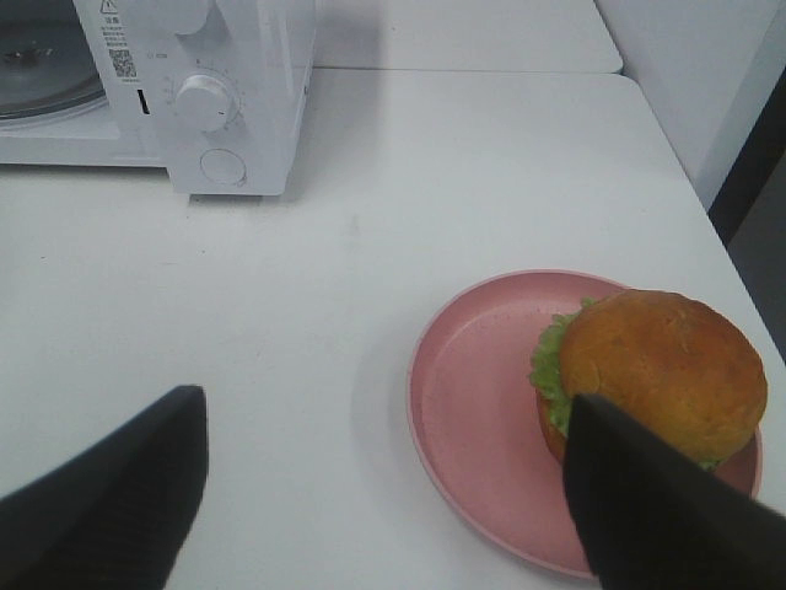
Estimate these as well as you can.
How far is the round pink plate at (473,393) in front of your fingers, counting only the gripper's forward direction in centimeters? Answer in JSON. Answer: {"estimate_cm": 24.6}
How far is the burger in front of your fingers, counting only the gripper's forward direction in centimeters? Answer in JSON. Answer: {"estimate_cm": 17.4}
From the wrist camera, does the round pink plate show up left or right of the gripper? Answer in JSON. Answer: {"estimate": "right"}
